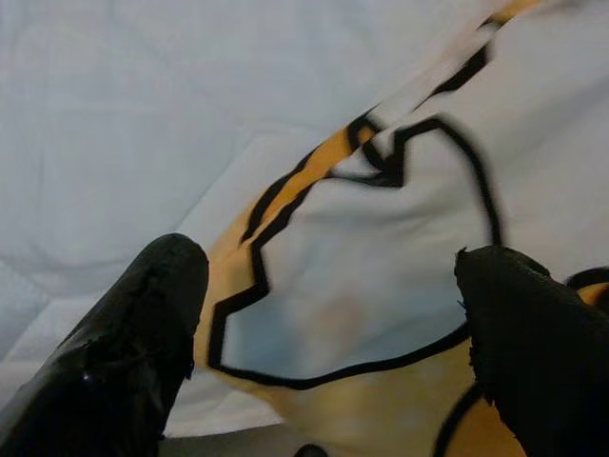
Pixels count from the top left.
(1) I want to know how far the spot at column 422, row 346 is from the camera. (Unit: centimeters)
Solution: 14.8 centimeters
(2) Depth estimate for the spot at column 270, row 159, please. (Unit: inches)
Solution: 6.3 inches
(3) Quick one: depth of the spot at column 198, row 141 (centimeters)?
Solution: 16.4 centimeters
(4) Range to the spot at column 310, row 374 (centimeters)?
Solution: 15.0 centimeters
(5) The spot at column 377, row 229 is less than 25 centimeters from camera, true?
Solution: yes
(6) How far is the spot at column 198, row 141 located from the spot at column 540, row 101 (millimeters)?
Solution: 129 millimeters
